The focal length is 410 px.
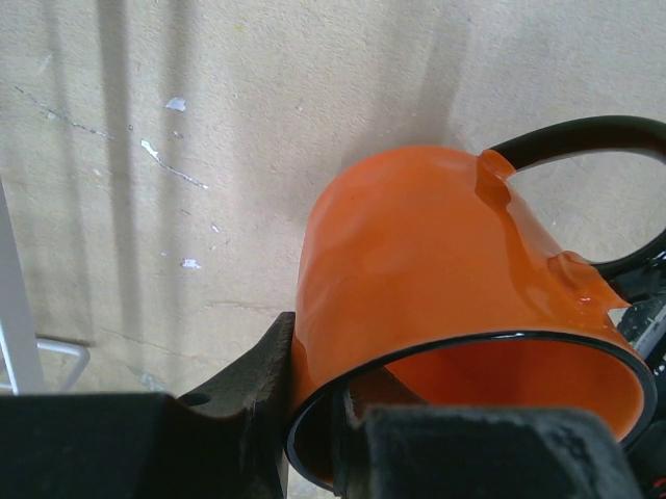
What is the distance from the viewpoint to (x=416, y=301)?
81mm

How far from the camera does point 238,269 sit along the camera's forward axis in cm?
19.1

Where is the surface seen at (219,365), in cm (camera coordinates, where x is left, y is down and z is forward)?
(6.6, 6.2, 22.2)

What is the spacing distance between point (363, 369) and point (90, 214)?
0.151 m

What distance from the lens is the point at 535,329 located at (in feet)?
0.249

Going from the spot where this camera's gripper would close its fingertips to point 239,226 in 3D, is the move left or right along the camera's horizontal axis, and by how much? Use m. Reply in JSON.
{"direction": "left", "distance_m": 0.035}

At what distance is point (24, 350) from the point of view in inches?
5.64

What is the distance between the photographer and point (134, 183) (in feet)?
0.549

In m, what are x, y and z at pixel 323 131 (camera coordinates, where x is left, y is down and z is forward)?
(0.006, -0.048, 0.160)

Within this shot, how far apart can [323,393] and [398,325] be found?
2.2 cm

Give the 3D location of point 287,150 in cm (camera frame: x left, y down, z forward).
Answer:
(2.0, -4.2, 16.3)

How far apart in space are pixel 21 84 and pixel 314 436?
16.0 centimetres

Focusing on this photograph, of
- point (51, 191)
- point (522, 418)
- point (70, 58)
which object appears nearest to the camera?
point (522, 418)

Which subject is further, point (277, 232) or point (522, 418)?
point (277, 232)

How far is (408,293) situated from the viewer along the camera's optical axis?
83 mm

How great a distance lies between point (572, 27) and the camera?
14.5cm

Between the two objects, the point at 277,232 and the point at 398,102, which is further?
the point at 277,232

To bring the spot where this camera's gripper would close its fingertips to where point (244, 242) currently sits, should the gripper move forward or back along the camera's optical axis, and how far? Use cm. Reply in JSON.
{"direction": "forward", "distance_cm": 3.6}

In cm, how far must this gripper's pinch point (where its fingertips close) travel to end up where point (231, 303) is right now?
6.9

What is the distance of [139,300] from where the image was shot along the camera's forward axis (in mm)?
198

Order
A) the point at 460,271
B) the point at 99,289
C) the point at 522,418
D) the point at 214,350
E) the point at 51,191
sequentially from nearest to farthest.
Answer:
the point at 522,418 → the point at 460,271 → the point at 51,191 → the point at 99,289 → the point at 214,350

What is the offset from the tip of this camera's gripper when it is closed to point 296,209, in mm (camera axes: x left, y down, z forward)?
(10, -44, 29)

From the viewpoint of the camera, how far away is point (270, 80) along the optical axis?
5.89 inches

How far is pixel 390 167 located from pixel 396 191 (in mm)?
15

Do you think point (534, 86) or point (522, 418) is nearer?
point (522, 418)

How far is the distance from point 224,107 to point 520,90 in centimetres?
11.5

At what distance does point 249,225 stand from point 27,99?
94 mm
